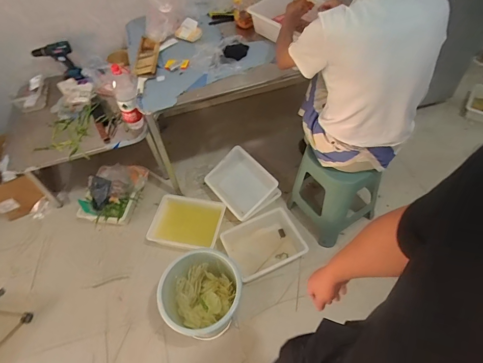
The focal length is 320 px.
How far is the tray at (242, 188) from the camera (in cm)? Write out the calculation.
Opposite edges: (232, 147), (280, 195)
Real size ≈ 35.4 cm
Size in the image = √((280 − 232)² + (195 − 147)²) = 68 px
Distance from the camera = focal length × real size ÷ size in the image = 320 × 35.4 ÷ 68 = 166.6 cm
